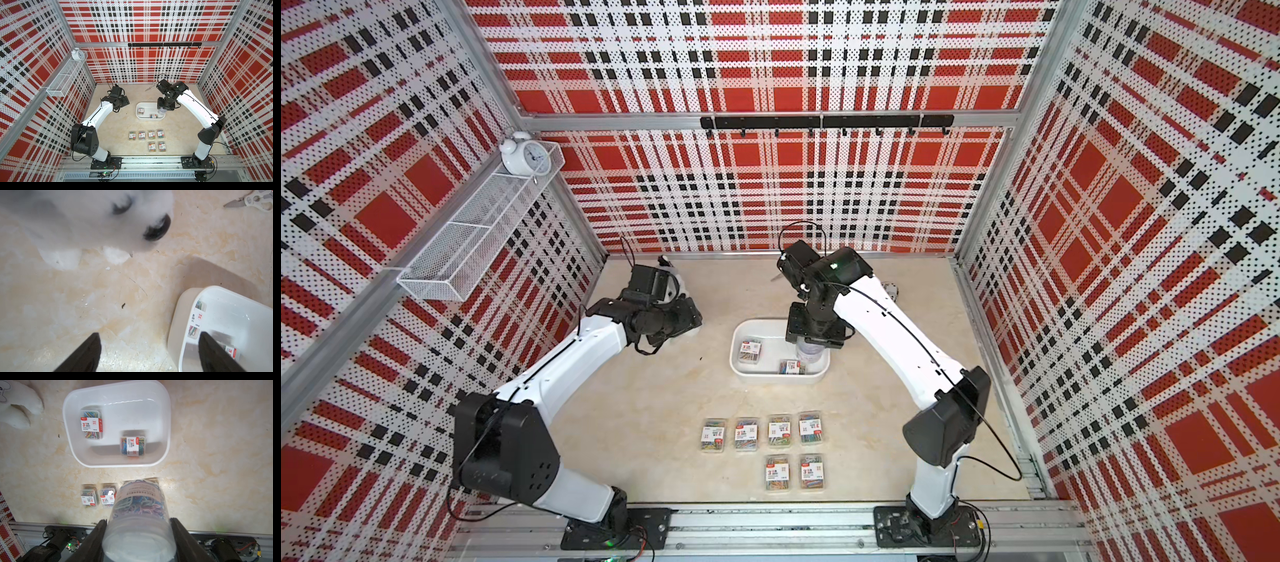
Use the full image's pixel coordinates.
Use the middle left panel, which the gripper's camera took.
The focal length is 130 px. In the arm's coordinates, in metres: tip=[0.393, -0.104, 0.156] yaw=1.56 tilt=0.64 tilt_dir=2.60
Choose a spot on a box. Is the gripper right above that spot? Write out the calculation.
Box: pixel (241, 321)
Where the gripper would land: (120, 301)
Gap right in the image: about 0.299 m
Gap up in the image: about -0.064 m
Image right, in the arm's axes = (cos(yaw), sin(yaw)) = (cos(1.56), sin(1.56)) = (0.011, 1.000)
Image up, in the arm's axes = (-sin(yaw), cos(yaw)) = (-1.000, 0.011)
Move = gap right * image right + gap up * image up = 0.299 * (0.011, 1.000) + (-0.064) * (-1.000, 0.011) = (0.067, 0.298) m
Target = tip + move = (0.393, -0.104) + (0.067, 0.298) = (0.460, 0.194) m
Distance to move = sqrt(0.067^2 + 0.298^2) = 0.305 m
Lined up (within 0.02 m)? 0.305 >= 0.02, so no
